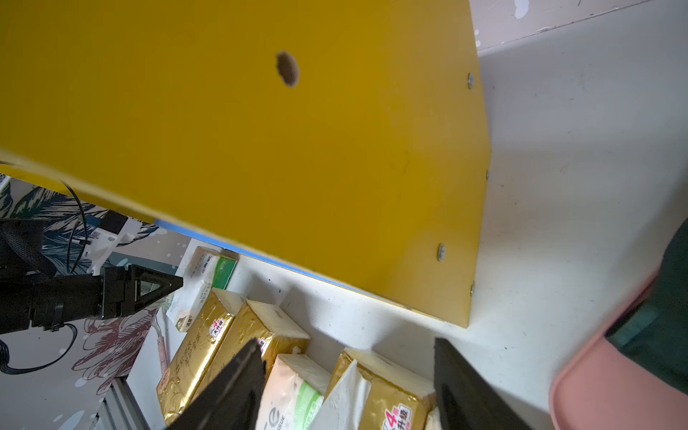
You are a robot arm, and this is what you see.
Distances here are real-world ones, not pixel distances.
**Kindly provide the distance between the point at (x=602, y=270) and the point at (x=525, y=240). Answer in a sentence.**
It's about 2.2 inches.

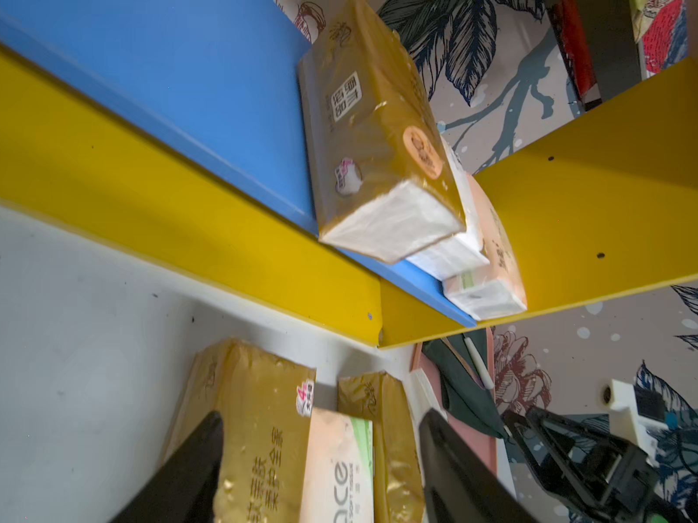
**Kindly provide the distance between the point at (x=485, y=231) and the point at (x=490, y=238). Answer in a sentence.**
It's about 0.3 inches.

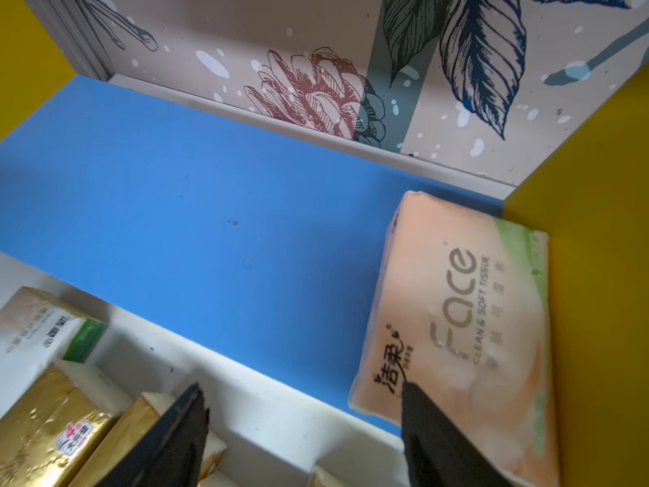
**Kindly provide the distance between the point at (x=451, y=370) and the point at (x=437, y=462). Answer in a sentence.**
It's about 2.9 inches.

